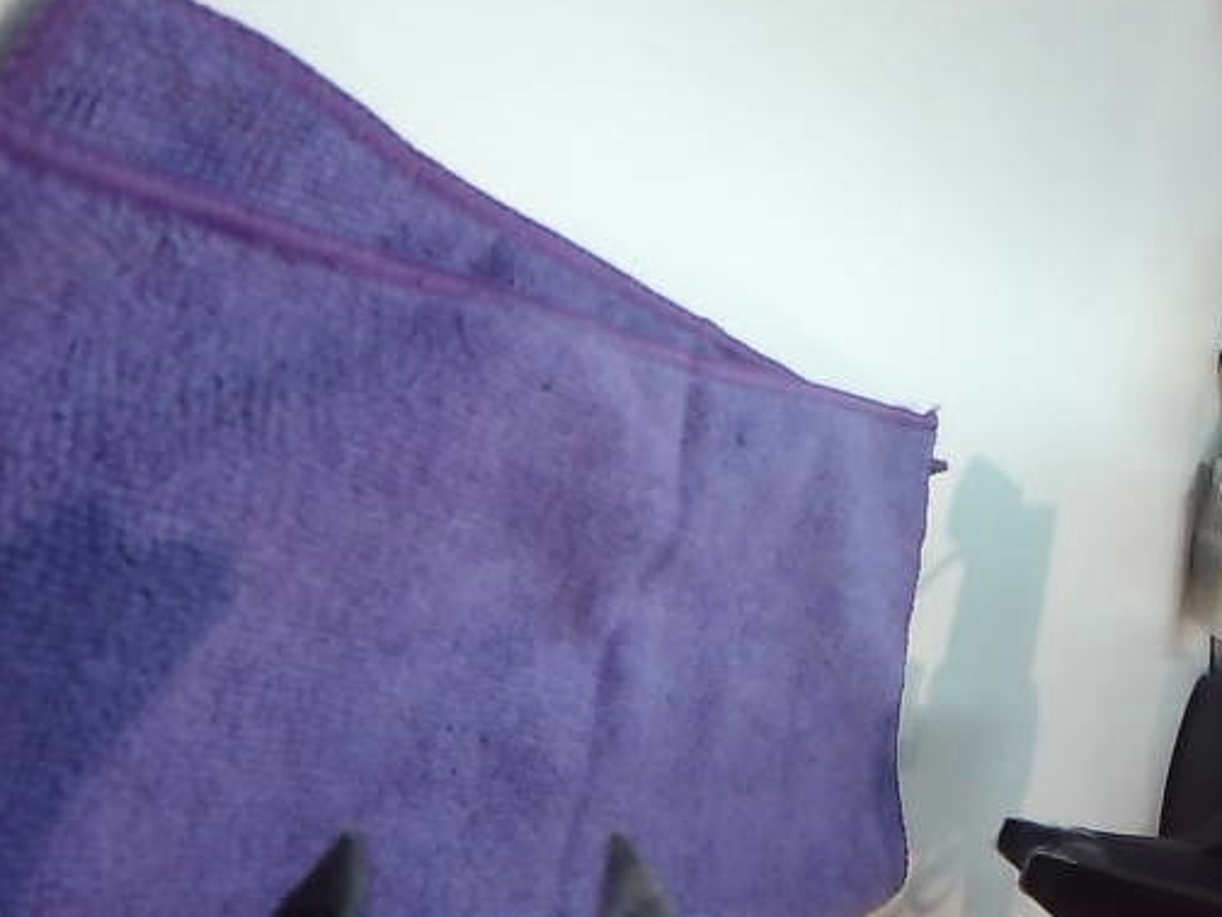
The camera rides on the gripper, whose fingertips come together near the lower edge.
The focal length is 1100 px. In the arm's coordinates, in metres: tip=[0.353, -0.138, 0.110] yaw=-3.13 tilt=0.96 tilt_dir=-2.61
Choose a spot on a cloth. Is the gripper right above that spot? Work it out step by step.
Cloth: at (333, 508)
Going straight down, the gripper lands at: (131, 719)
Error right in the picture ≈ 0.027 m
Error up in the picture ≈ 0.023 m
Picture right, in the arm's axes = (cos(yaw), sin(yaw)) = (cos(-3.13), sin(-3.13)) = (-1.000, -0.012)
Picture up, in the arm's axes = (-sin(yaw), cos(yaw)) = (0.012, -1.000)
Move = error right × picture right + error up × picture up = 0.027 × (-1.000, -0.012) + 0.023 × (0.012, -1.000) = (-0.027, -0.023) m
Target = tip + move = (0.353, -0.138) + (-0.027, -0.023) = (0.326, -0.161) m
Length of the move = √((-0.027)² + (-0.023)²) = 0.035 m
Lined up (within 0.02 m)? 0.035 ≥ 0.02, so no
